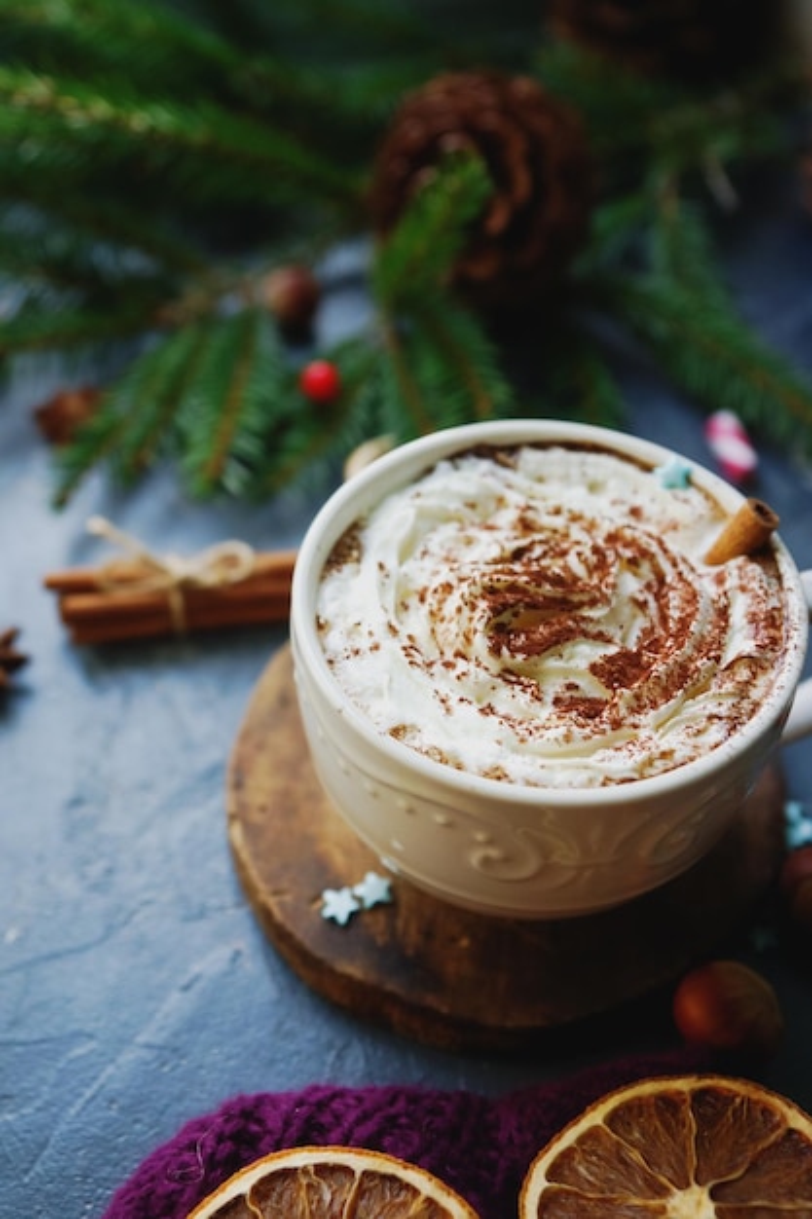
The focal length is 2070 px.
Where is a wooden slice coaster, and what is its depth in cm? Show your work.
Location: (454, 943)
Opposite edges: (236, 861), (711, 951)
Size in the image = sqrt((711 - 236)^2 + (951 - 861)^2) = 483 px
Actual size: about 10.1 cm
Depth = focal length * actual size / size in the image = 2070 * 10.1 / 483 = 43.3 cm
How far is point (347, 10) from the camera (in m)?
0.615
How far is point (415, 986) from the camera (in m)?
0.421
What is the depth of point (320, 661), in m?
0.396
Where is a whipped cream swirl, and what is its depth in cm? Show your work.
Location: (548, 618)
Opposite edges: (322, 594), (781, 645)
Size in the image = sqrt((781 - 322)^2 + (645 - 594)^2) = 462 px
Actual size: about 9.1 cm
Depth = focal length * actual size / size in the image = 2070 * 9.1 / 462 = 40.8 cm
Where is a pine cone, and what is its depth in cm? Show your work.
Location: (516, 174)
Opposite edges: (431, 80), (559, 281)
Size in the image = sqrt((559 - 431)^2 + (281 - 80)^2) = 238 px
Actual size: about 6.3 cm
Depth = focal length * actual size / size in the image = 2070 * 6.3 / 238 = 54.8 cm
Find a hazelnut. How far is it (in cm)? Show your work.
Location: (727, 1009)
Opposite edges: (676, 988), (783, 1029)
Size in the image = sqrt((783 - 676)^2 + (1029 - 988)^2) = 115 px
Actual size: about 2.3 cm
Depth = focal length * actual size / size in the image = 2070 * 2.3 / 115 = 41.4 cm
